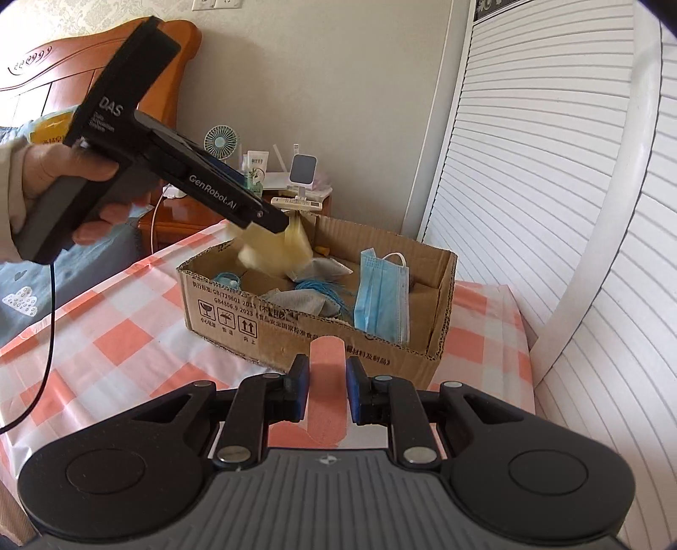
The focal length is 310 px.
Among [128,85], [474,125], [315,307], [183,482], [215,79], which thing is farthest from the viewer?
[215,79]

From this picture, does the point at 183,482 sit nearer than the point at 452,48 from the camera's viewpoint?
Yes

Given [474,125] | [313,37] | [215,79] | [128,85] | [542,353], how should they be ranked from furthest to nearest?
[215,79]
[313,37]
[474,125]
[542,353]
[128,85]

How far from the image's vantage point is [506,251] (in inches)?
21.54

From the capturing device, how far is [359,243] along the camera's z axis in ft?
1.54

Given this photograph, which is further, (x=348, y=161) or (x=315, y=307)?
(x=348, y=161)

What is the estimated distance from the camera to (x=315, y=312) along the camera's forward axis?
31.0 cm

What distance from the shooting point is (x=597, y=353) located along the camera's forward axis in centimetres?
25.9

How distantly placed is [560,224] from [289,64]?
2.920 feet

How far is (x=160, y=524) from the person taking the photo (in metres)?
0.03

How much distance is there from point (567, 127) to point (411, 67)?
0.65 meters

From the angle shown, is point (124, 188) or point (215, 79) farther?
point (215, 79)

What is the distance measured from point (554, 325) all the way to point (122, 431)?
17.73 inches

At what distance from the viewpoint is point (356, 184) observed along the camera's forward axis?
1.04m

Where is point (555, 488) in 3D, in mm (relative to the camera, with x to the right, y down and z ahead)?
(41, 36, 38)

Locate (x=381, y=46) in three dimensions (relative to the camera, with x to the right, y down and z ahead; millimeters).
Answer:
(162, -773, 767)

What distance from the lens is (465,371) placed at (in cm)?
32.7

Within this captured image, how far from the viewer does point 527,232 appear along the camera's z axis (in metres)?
0.48

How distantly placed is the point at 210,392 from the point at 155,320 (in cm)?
29.9

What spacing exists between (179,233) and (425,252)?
0.56m

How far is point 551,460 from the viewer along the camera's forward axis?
46 mm

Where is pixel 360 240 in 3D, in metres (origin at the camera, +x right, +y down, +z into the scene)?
(0.045, -0.075, 0.468)

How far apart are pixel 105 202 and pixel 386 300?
0.26 metres
